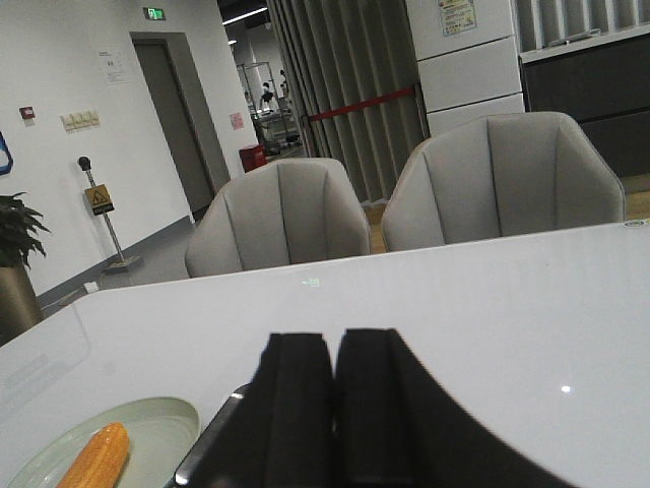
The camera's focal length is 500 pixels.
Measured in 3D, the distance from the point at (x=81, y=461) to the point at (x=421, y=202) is 870 mm.
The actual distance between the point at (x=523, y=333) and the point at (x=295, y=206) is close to 801 mm.
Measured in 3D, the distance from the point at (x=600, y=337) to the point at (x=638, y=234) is 297 mm.
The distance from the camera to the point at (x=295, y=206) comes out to 1298 mm.
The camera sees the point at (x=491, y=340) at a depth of 583 mm.
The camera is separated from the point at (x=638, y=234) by 753 mm.
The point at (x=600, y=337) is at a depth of 538 mm.
